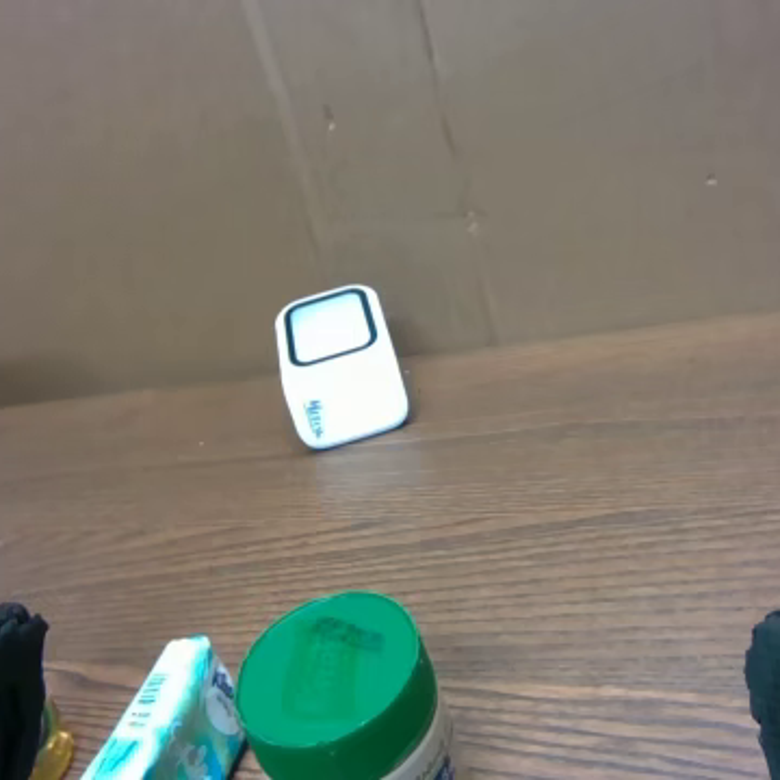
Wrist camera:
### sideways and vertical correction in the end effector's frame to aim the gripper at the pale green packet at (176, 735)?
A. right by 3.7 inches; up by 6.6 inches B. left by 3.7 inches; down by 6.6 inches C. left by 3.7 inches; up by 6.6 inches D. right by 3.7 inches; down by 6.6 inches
B. left by 3.7 inches; down by 6.6 inches

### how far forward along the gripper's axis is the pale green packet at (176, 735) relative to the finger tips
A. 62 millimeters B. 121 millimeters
B. 121 millimeters

